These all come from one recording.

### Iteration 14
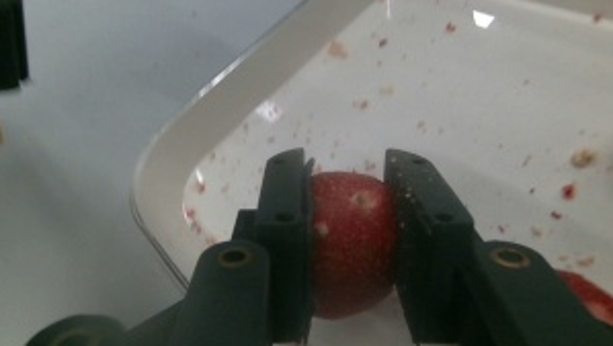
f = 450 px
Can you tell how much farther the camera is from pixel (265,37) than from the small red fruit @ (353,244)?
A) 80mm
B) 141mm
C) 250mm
A
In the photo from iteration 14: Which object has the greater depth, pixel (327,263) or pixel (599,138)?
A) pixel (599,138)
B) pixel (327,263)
A
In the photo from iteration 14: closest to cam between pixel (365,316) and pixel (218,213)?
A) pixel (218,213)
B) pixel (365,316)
B

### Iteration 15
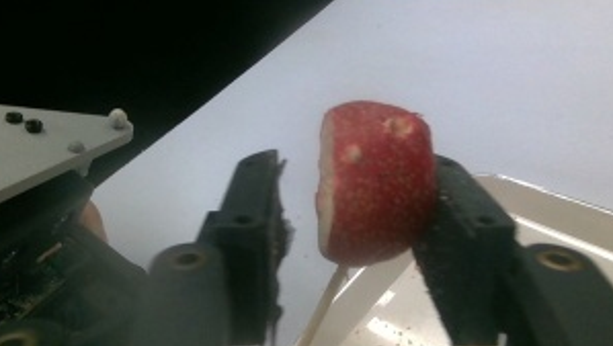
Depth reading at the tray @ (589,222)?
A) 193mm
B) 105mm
A
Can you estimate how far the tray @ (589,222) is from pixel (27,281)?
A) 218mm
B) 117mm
A
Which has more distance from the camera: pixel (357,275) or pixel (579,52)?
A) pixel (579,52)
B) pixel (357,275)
A

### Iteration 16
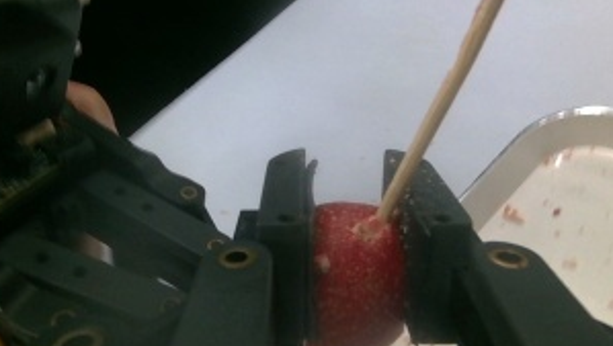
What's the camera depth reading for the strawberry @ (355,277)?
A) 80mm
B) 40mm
A

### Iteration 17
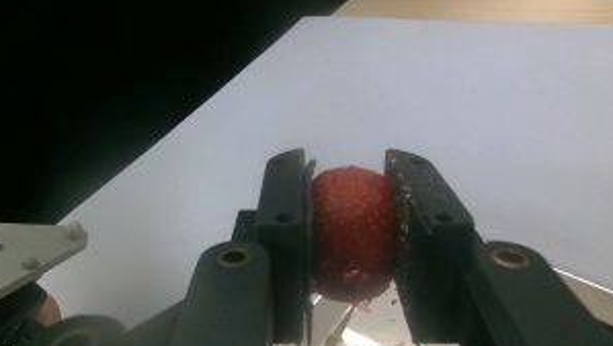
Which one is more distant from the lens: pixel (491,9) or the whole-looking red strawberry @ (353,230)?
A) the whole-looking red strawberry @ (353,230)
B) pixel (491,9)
B
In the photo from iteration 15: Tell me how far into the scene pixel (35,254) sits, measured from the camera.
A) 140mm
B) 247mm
A
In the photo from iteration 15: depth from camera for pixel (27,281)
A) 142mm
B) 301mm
A

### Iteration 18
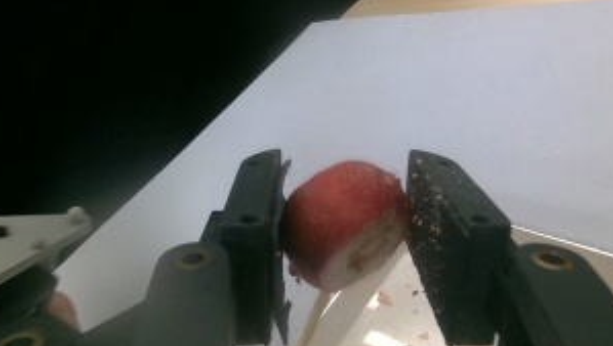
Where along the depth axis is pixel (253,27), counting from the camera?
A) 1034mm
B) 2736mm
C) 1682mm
A
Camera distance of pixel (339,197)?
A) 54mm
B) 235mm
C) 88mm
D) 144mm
C
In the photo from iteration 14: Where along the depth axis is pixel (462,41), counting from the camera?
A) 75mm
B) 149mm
B
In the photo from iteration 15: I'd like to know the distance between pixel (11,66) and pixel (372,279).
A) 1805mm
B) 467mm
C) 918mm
C

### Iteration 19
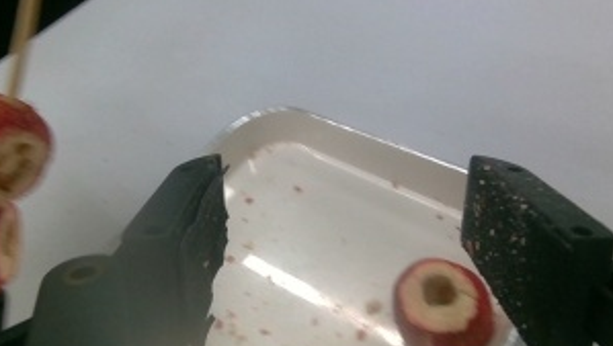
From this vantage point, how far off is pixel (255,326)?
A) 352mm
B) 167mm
B
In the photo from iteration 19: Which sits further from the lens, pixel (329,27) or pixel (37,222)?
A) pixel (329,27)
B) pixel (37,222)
A
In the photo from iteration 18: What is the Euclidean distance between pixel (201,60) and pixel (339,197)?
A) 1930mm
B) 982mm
B
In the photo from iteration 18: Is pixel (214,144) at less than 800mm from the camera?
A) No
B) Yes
B
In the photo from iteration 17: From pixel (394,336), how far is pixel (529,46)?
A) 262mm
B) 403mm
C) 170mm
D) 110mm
A
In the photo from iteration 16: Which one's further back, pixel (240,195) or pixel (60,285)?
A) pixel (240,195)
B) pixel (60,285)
A
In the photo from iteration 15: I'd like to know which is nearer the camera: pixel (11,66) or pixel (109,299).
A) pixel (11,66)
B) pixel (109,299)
B
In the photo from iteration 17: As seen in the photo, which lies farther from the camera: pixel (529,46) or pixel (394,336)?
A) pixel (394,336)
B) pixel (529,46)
B
